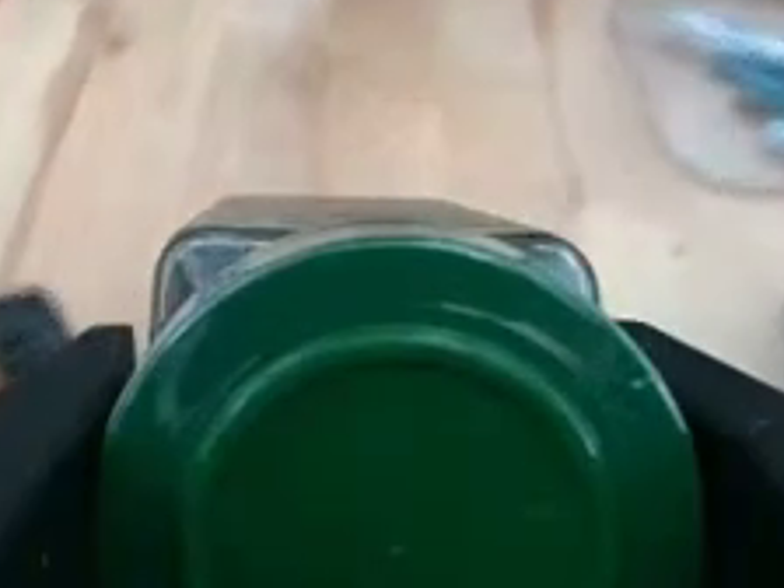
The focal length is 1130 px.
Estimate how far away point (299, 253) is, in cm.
7.9
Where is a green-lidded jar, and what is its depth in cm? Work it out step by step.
Location: (397, 495)
Endpoints: (103, 494), (698, 501)
Span in the image = √((698 - 103)² + (501 - 494)²) = 595 px
True span ≈ 4.1 cm
Depth = focal length × true span / span in the image = 1130 × 4.1 / 595 = 7.8 cm
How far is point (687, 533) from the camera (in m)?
0.077
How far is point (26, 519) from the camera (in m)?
0.068
